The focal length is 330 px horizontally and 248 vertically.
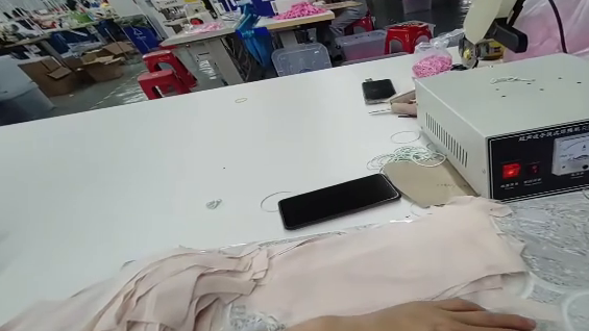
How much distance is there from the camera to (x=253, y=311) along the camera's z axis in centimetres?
32.2

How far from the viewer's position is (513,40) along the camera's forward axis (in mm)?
618

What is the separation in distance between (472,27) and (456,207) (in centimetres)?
66.0

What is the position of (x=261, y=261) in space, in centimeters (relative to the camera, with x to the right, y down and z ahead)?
(-3.4, 14.5, 37.1)

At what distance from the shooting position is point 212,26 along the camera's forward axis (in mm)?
3188

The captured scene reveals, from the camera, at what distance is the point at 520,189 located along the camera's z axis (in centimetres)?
34.5

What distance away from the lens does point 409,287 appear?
28.2cm

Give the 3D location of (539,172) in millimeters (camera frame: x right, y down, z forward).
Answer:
(286, 9, 333)

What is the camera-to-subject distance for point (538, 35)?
2.231 feet

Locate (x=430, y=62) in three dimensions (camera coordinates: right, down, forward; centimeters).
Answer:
(35.7, -35.3, 83.0)

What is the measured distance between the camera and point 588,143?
0.32m

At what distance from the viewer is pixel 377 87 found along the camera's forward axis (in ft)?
2.81

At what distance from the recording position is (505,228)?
32.1cm

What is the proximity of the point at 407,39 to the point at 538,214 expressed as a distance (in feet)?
11.59
